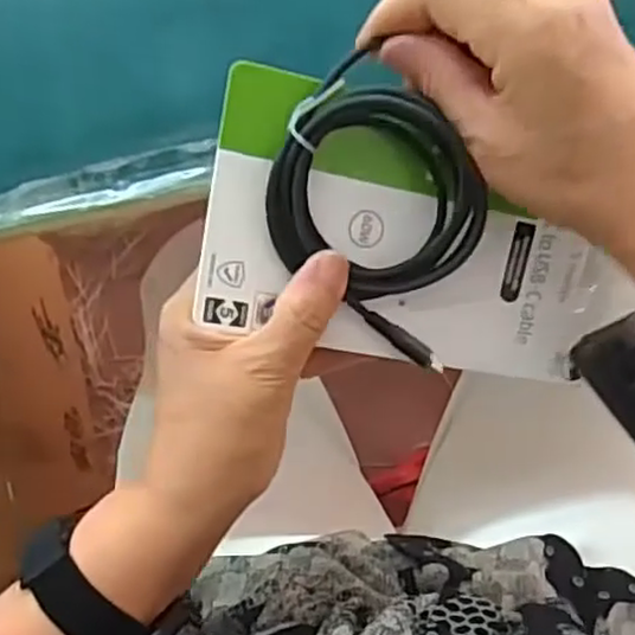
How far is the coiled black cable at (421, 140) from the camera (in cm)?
31.1
